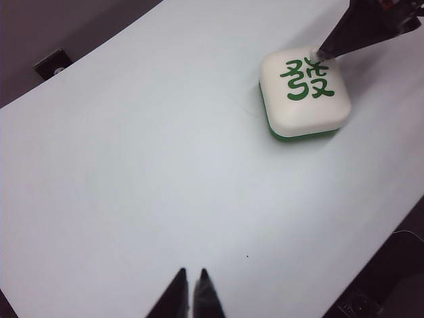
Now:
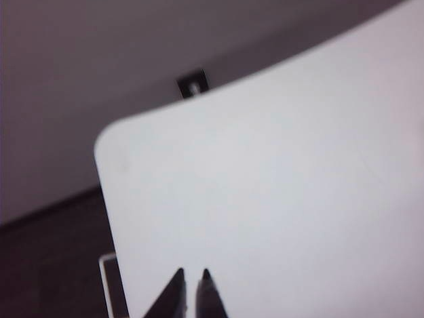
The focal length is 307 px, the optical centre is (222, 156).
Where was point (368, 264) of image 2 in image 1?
[258, 196]
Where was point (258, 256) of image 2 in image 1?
[157, 227]
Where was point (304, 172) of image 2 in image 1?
[181, 129]
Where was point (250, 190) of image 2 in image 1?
[132, 164]
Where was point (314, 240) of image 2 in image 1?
[206, 192]
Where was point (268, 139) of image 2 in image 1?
[137, 105]
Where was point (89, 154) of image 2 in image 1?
out of view
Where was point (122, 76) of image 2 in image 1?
out of view
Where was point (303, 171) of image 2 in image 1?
[180, 128]
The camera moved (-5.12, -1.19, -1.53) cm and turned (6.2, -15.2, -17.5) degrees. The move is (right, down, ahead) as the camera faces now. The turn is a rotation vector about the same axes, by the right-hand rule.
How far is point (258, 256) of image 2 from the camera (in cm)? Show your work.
Same point in image 1: (157, 227)
Lens distortion: small
Without the rotation = (157, 227) rotated by (-6.2, 15.2, 17.5) degrees = (214, 249)
Disparity in x = 214 - 258 = -44 px
Pixels from centre = 214 - 222 = -8 px
Depth = (focal length * move right - pixels from centre * move ahead) / disparity = (307 * (-5.12) - (-8) * (-1.53)) / (-44) = (-1571.84 - 12.24) / (-44) = -1584.08 / (-44) = 36.0 cm
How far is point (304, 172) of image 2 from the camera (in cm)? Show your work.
Same point in image 1: (181, 129)
Lens distortion: small
Without the rotation = (181, 129) rotated by (-6.2, 15.2, 17.5) degrees = (267, 163)
Disparity in x = 267 - 304 = -37 px
Pixels from centre = 267 - 222 = 45 px
Depth = (focal length * move right - pixels from centre * move ahead) / disparity = (307 * (-5.12) - 45 * (-1.53)) / (-37) = (-1571.84 - (-68.85)) / (-37) = -1502.99 / (-37) = 40.6 cm
